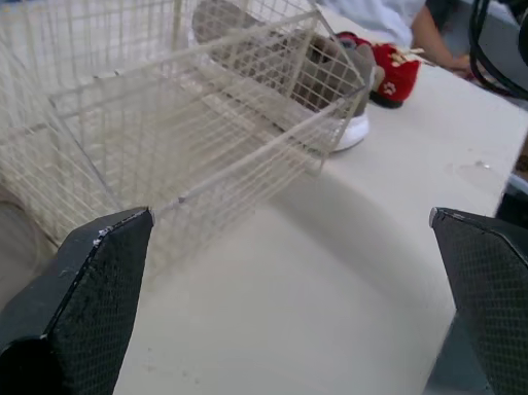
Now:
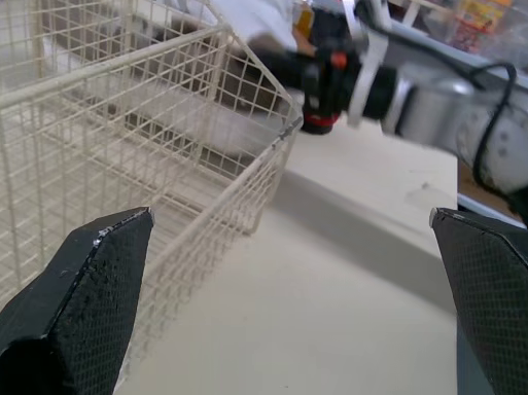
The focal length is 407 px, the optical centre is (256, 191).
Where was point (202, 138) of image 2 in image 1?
[287, 94]
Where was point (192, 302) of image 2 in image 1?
[262, 212]
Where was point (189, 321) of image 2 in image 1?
[259, 223]
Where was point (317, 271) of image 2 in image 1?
[362, 210]
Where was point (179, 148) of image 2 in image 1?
[267, 101]
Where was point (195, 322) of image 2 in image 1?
[262, 224]
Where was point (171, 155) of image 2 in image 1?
[260, 106]
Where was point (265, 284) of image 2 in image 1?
[318, 211]
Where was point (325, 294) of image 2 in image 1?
[364, 227]
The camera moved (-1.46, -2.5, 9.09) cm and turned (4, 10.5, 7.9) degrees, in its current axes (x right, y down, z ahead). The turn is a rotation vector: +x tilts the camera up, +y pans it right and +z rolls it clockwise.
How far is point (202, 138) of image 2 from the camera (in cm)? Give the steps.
In image 1: (287, 94)
Lens distortion: small
Without the rotation = (287, 94) rotated by (-4, -10.5, -7.9) degrees = (201, 125)
Shift in y = 125 - 138 = -13 px
Pixels from centre = 125 - 191 = -66 px
Depth = (focal length · move down - pixels from centre · move ahead) / shift = (407 · (-2.5) - (-66) · 9.09) / (-13) = (-1017.5 - (-599.94)) / (-13) = -417.56 / (-13) = 32.1 cm
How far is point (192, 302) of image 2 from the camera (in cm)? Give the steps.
In image 1: (262, 212)
Lens distortion: small
Without the rotation = (262, 212) rotated by (-4, -10.5, -7.9) degrees = (192, 245)
Shift in y = 245 - 302 = -57 px
Pixels from centre = 245 - 191 = 54 px
Depth = (focal length · move down - pixels from centre · move ahead) / shift = (407 · (-2.5) - 54 · 9.09) / (-57) = (-1017.5 - 490.86) / (-57) = -1508.36 / (-57) = 26.5 cm
